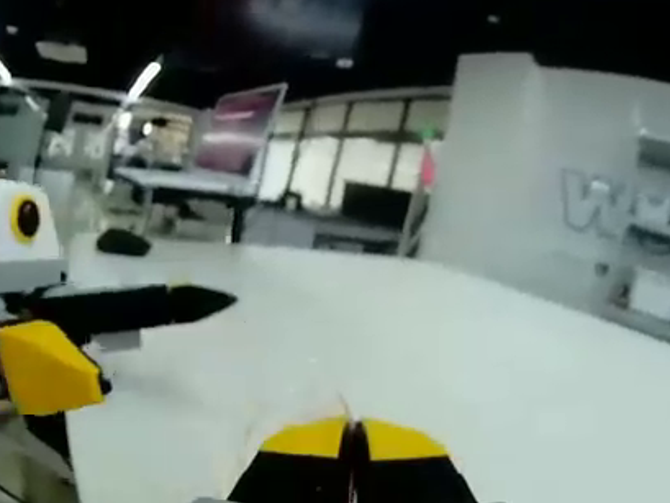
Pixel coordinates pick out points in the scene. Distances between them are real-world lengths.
The estimated distance from the point at 436,218 to the point at 362,123 is 6.9ft.
Looking through the camera, the point at 436,218 is about 9.7ft away.
Of the point at 580,282 and the point at 282,36, the one farther from the camera is the point at 580,282.
Depth comparison of the point at 362,123 and the point at 466,66: the farther is the point at 362,123.
From the viewpoint of this photo, the point at 405,398 is 0.9ft away.
The point at 149,369 sits 0.7ft from the camera.
